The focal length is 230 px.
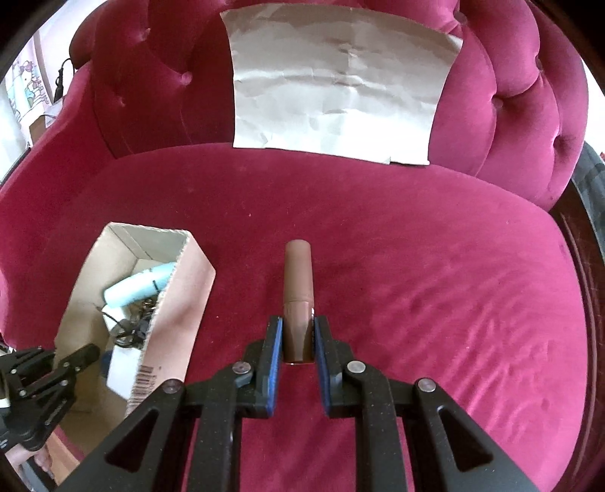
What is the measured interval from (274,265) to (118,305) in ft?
0.532

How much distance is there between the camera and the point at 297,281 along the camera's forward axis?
128mm

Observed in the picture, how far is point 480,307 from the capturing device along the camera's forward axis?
0.188m

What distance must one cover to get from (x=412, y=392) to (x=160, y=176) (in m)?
0.408

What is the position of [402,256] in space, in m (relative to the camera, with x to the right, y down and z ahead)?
(0.106, -0.007, 0.222)

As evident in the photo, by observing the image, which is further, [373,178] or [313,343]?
[373,178]

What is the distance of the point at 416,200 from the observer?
0.849 ft

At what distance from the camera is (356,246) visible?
0.230 meters

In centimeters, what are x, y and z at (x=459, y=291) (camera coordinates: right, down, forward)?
(16.7, 3.0, 19.9)

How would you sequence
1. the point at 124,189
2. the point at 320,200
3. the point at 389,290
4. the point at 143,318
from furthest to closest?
the point at 124,189
the point at 320,200
the point at 389,290
the point at 143,318

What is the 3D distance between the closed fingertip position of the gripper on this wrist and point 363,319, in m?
0.087

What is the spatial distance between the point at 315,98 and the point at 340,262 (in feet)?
0.789

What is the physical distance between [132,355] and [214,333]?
0.267 ft

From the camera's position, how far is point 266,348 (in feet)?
0.288

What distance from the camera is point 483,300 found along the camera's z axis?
0.192 m

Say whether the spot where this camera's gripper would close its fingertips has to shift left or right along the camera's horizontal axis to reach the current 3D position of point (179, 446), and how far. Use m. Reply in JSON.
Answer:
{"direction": "left", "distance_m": 0.037}

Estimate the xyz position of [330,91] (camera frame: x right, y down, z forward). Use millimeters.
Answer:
(44, -242, 261)

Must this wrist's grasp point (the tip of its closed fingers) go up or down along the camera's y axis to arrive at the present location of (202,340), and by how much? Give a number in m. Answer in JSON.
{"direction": "down", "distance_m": 0.034}

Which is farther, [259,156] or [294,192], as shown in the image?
[259,156]

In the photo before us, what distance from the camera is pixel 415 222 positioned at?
24.2 cm

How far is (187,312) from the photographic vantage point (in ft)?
0.563

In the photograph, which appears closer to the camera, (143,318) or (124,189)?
(143,318)

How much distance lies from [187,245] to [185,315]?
0.056 metres

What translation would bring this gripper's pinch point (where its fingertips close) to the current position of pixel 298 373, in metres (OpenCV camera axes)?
(-0.002, 0.055, 0.048)

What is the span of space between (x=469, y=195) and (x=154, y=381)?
1.395ft

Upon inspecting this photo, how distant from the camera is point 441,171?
0.291 m

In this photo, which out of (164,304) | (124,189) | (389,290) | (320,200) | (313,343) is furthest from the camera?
(124,189)
